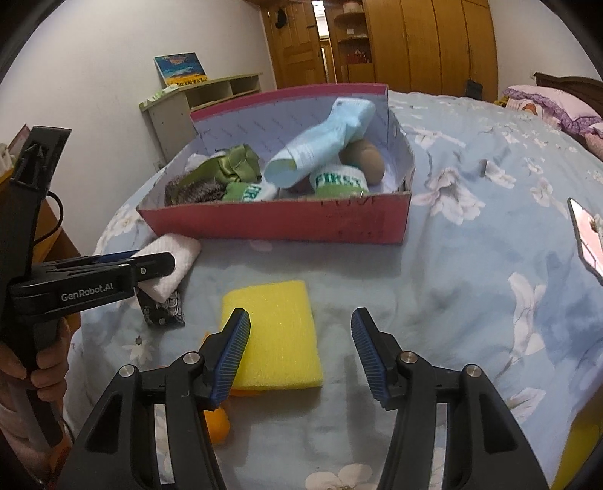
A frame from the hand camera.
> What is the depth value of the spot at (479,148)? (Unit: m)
I'd estimate 0.277 metres.
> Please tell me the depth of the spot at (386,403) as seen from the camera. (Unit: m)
The depth is 0.062 metres.
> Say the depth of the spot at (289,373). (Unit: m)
Approximately 0.107 metres.
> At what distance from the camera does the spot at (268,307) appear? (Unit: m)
I'd say 0.137 metres.
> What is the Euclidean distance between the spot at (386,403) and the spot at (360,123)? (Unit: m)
The distance is about 0.209 metres.
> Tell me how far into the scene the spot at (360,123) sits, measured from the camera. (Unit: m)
Roughly 0.184 metres from the viewpoint.
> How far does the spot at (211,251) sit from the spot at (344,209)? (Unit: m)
It comes to 0.130 metres.
